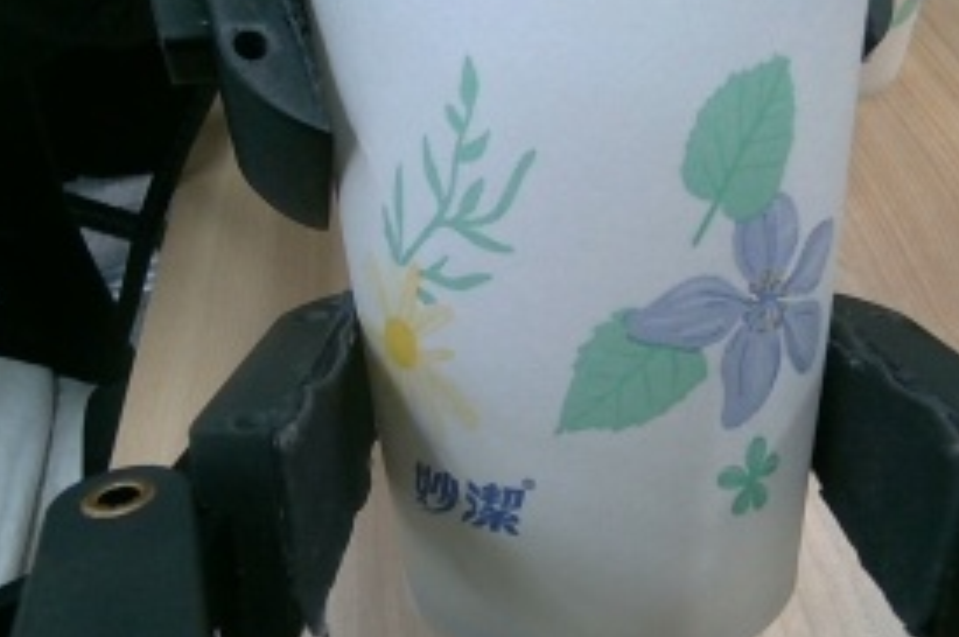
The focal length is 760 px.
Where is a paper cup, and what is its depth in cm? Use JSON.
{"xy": [589, 40], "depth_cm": 6.4}
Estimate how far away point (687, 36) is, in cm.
6.5
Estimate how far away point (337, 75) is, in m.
0.079
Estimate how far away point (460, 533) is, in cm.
8.7
